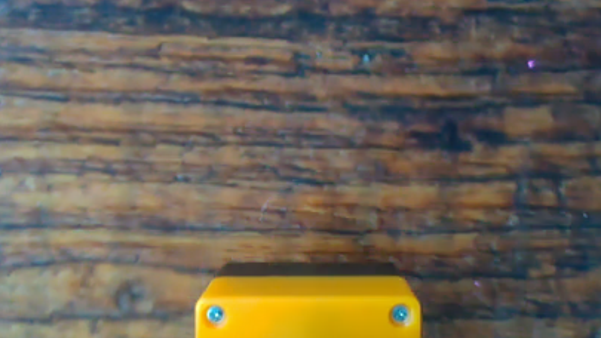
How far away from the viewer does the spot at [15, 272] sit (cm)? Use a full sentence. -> The distance between the lens and the spot at [15, 272] is 33.8 centimeters.
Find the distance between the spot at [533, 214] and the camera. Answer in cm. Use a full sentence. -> The image puts the spot at [533, 214] at a depth of 33.2 centimeters.
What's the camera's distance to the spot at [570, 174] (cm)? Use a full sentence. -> The distance from the camera to the spot at [570, 174] is 33.1 centimeters.
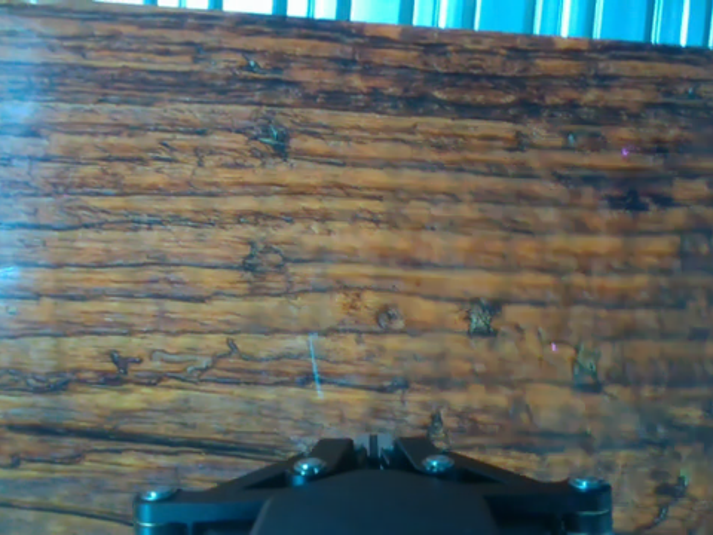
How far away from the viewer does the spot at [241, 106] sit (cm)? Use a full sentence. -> The distance between the lens and the spot at [241, 106] is 43.5 centimeters.
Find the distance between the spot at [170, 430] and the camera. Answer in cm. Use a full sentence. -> The image puts the spot at [170, 430] at a depth of 43.7 centimeters.
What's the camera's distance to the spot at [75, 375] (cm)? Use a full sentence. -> The distance from the camera to the spot at [75, 375] is 43.4 centimeters.
